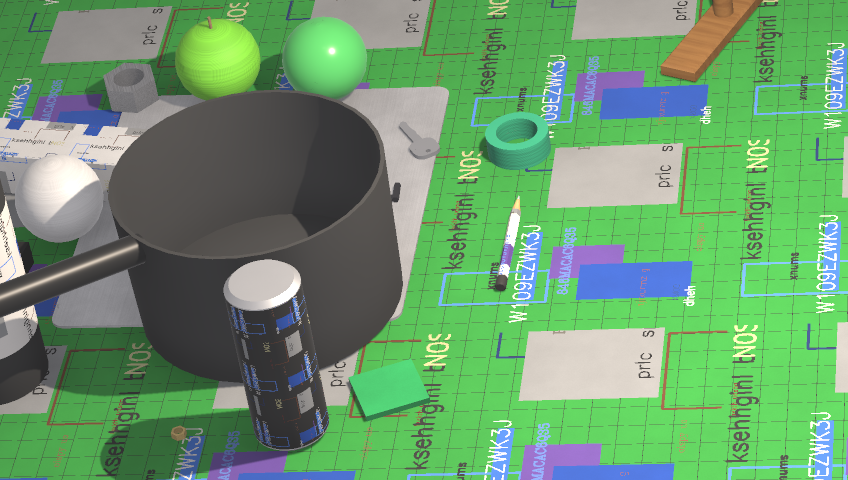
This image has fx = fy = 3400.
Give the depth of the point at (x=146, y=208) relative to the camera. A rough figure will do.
2.5m
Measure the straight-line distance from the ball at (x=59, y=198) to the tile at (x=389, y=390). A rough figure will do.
0.3m
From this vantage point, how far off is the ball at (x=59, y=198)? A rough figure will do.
2.5m
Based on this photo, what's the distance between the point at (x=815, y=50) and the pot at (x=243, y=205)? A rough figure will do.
0.5m
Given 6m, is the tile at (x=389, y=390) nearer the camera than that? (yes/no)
yes
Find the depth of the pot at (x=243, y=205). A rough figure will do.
2.6m
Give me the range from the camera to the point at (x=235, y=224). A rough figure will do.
2.6m
